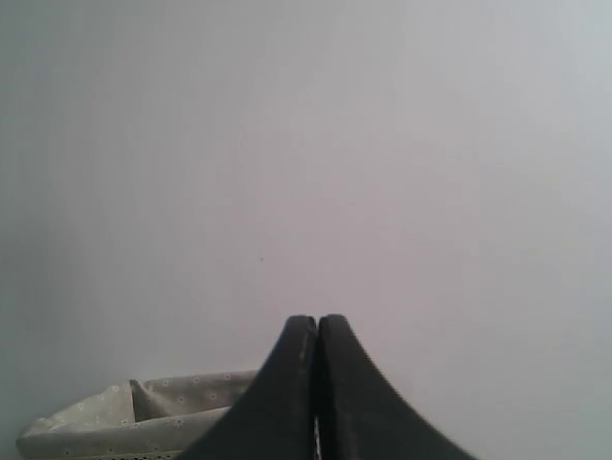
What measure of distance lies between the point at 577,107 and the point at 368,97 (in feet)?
0.974

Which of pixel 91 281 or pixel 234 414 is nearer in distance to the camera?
pixel 234 414

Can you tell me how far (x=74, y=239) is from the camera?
0.736 m

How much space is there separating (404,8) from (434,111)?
156mm

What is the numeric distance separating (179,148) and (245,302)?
242 mm

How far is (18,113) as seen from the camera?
73.6 cm

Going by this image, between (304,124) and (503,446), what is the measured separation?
1.724 ft

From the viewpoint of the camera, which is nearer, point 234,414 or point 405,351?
point 234,414

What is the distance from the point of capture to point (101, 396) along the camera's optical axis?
0.699 metres

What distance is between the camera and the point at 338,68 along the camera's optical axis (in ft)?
2.393

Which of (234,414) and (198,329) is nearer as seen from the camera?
(234,414)

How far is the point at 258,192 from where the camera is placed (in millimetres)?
733

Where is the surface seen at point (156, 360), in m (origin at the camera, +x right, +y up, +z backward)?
(-0.213, -0.185, -0.738)

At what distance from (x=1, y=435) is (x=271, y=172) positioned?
530 millimetres

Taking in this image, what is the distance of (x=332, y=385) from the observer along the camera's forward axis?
8.8cm

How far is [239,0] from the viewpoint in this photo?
0.727 m

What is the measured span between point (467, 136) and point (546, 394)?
37.4 cm

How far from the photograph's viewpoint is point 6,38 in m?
0.733

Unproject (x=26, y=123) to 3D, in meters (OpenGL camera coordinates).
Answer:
(-0.401, 0.153, -0.736)

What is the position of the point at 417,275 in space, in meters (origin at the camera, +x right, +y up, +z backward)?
(0.160, -0.065, -0.726)

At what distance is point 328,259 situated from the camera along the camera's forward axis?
28.75 inches
